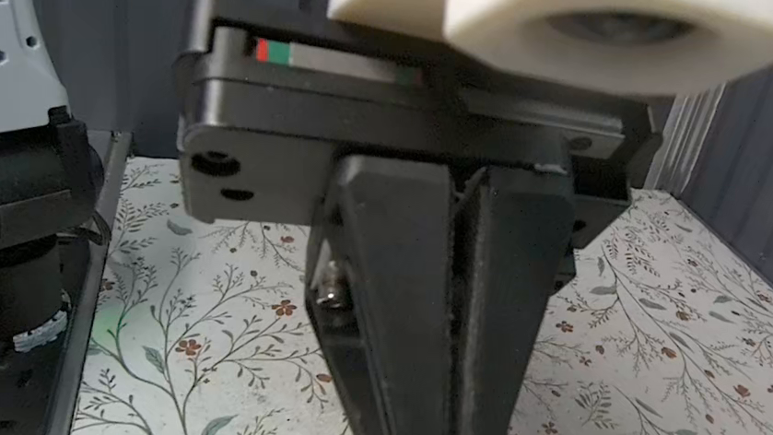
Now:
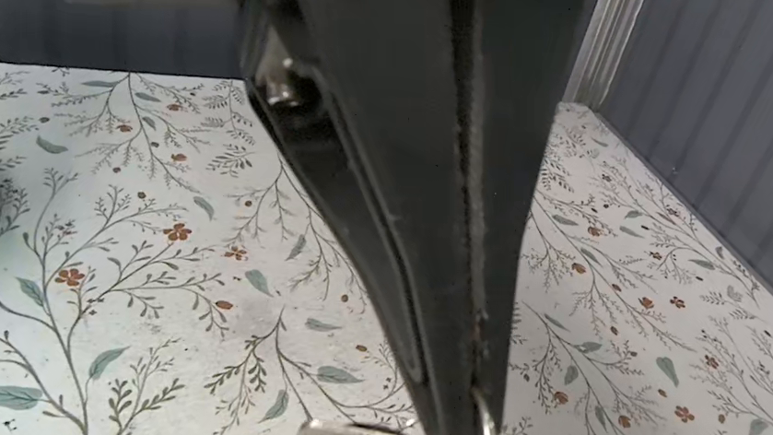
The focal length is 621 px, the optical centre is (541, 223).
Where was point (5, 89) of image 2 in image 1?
[144, 179]
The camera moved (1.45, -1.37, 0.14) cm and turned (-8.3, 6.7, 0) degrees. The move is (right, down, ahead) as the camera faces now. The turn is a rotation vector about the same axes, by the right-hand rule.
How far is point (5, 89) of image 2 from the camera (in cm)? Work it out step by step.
Match in image 1: (144, 179)
Lens distortion: small, but non-square pixels can throw off triangulation
Estimated depth ≈ 54.5 cm
